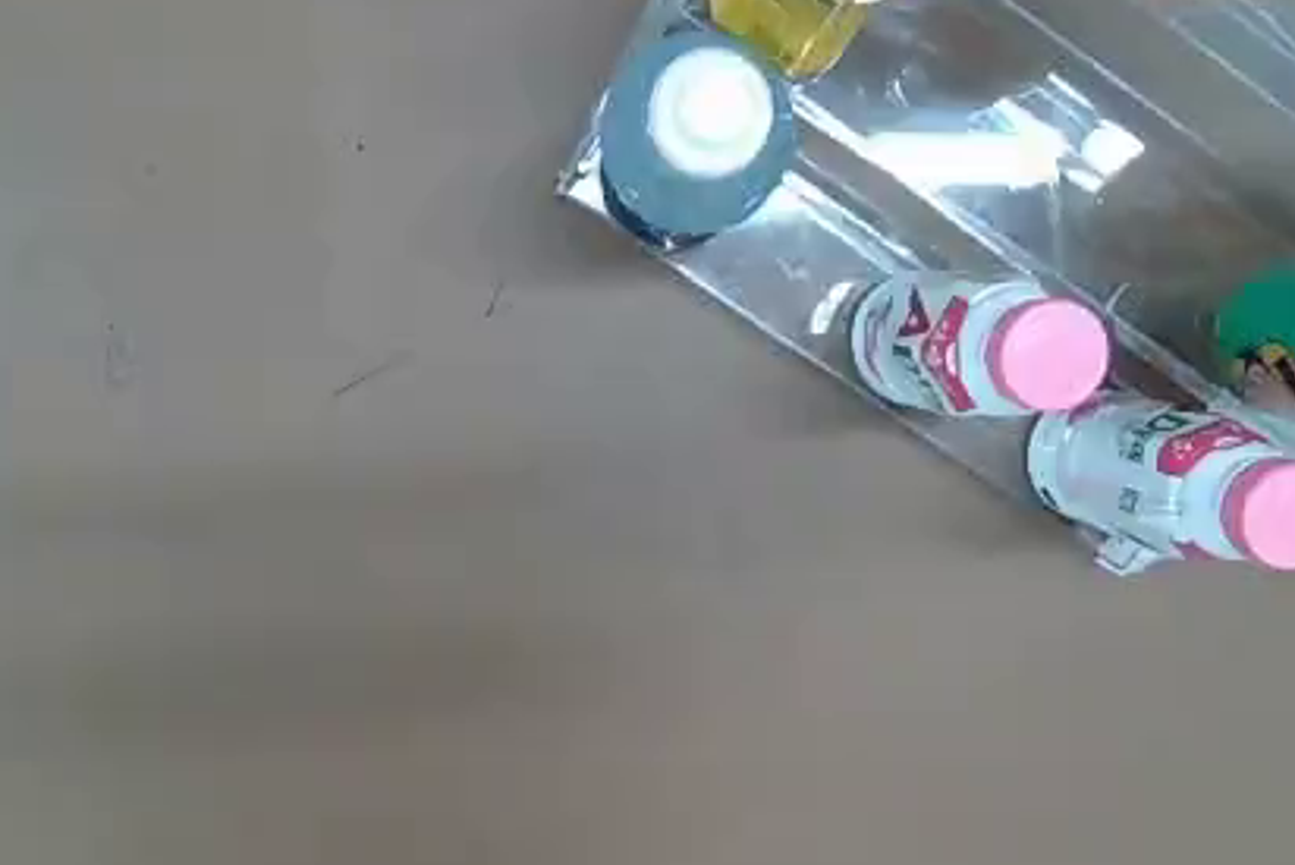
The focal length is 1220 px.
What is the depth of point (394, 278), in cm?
61.1
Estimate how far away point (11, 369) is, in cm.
61.5
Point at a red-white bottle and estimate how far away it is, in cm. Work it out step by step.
Location: (1158, 476)
Endpoints: (1172, 554), (1205, 416)
Size in the image = sqrt((1205 - 1172)^2 + (554 - 416)^2) = 142 px
Actual size: about 5.7 cm
Depth = focal length * actual size / size in the image = 1220 * 5.7 / 142 = 49.0 cm
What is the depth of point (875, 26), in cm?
53.8
